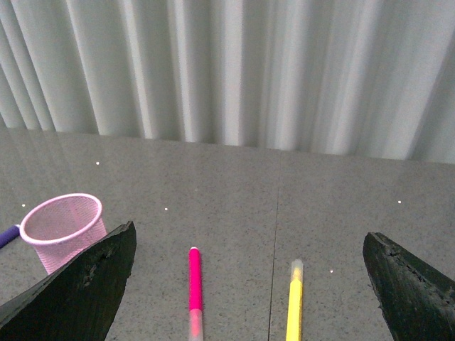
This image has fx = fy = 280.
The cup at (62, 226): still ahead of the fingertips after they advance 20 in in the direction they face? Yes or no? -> no
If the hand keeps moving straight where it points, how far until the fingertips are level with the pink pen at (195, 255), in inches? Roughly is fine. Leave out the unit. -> 8
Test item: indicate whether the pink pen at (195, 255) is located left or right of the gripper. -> left
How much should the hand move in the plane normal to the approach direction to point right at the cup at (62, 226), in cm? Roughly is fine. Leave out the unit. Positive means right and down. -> (-22, 17)
